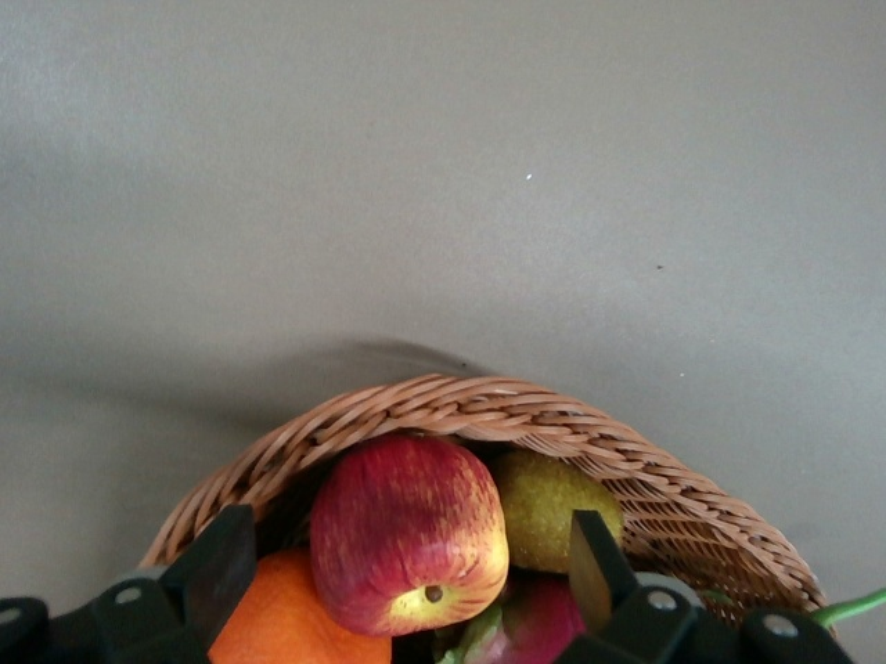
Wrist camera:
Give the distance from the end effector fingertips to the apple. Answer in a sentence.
Measured at the fingertips, my distance to the apple is 5 mm.
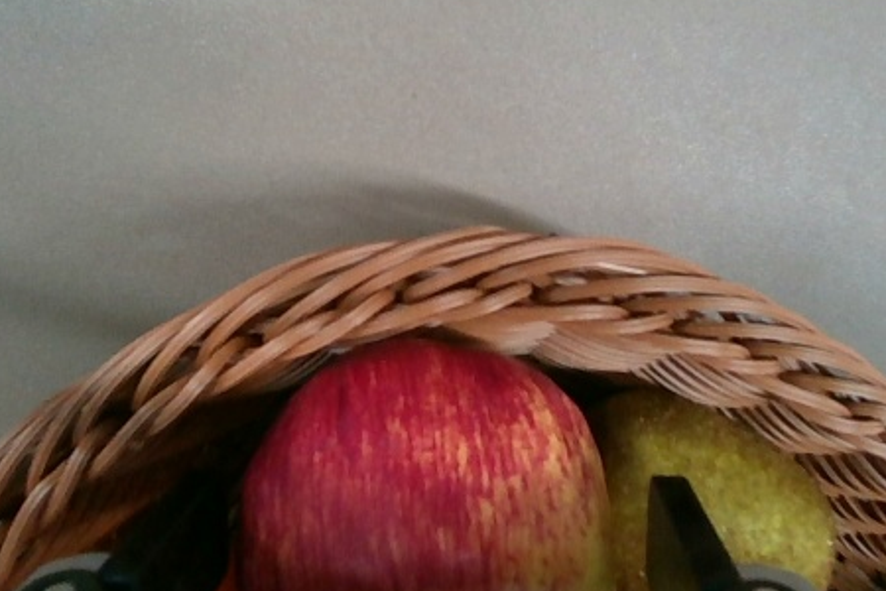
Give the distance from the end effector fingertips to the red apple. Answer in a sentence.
Measured at the fingertips, my distance to the red apple is 47 mm.
